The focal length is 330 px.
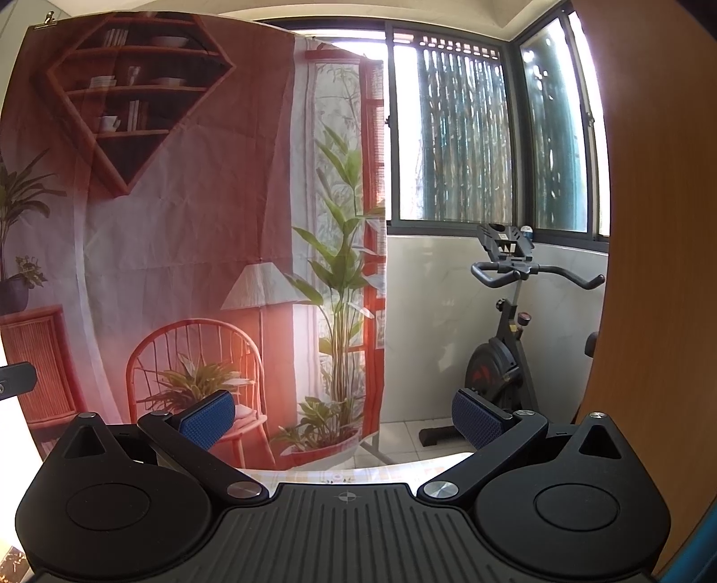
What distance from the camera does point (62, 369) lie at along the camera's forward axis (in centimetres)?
60.4

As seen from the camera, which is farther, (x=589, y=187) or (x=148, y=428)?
(x=589, y=187)

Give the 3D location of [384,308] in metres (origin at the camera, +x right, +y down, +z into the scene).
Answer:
(0.154, -0.024, 1.216)

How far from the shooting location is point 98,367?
67.0 centimetres

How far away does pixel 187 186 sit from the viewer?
0.727 metres

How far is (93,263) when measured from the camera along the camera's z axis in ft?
2.049

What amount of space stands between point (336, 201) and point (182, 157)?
48.9cm

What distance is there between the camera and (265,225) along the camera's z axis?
0.880 meters

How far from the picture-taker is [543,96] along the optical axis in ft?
4.144

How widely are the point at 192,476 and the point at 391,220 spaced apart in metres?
1.650

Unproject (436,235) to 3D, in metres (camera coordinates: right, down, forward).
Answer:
(0.448, -0.378, 1.532)

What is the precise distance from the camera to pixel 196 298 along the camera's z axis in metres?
0.804

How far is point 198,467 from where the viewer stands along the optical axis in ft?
0.210

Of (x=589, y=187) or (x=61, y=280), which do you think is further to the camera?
(x=589, y=187)

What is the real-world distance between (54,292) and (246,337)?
54.5 centimetres

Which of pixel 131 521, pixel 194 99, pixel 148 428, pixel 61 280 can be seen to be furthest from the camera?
pixel 194 99

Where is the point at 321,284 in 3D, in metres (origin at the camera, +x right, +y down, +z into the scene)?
(-0.064, -0.092, 1.033)

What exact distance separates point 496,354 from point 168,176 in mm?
1311

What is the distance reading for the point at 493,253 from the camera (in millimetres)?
1174

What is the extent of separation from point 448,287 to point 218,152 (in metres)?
1.203

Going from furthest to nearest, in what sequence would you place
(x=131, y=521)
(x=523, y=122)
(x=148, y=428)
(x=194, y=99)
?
(x=523, y=122) → (x=194, y=99) → (x=148, y=428) → (x=131, y=521)

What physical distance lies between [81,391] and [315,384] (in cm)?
72.9
